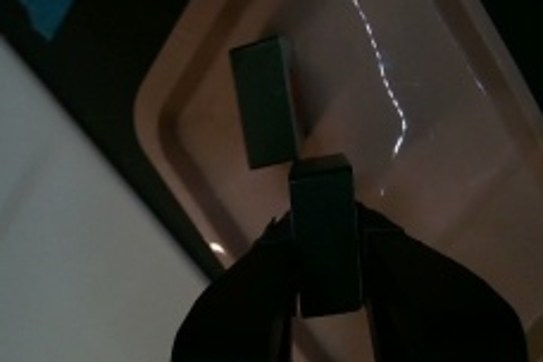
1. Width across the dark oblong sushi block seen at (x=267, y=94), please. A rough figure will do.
Approximately 2 cm.
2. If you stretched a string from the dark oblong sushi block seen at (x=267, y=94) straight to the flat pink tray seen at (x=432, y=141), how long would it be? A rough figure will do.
Approximately 9 cm.
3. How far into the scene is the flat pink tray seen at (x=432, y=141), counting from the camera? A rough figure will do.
Approximately 18 cm.
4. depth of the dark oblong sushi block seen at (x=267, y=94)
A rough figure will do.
Approximately 14 cm.
